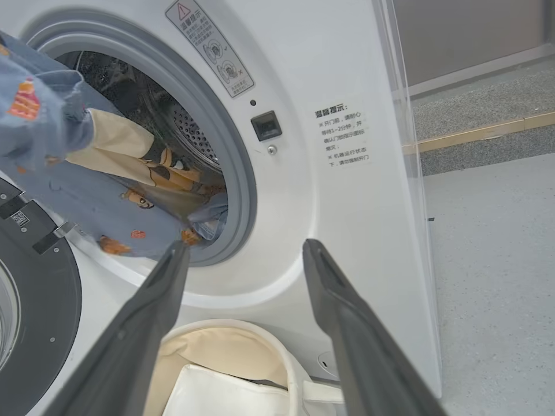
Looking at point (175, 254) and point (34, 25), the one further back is point (34, 25).
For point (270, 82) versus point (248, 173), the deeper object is point (248, 173).
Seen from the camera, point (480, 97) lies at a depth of 90.3 cm.
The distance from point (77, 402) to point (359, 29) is 21.0 cm.
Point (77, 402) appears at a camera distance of 4.9 cm.
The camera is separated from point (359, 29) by 17.4 cm.
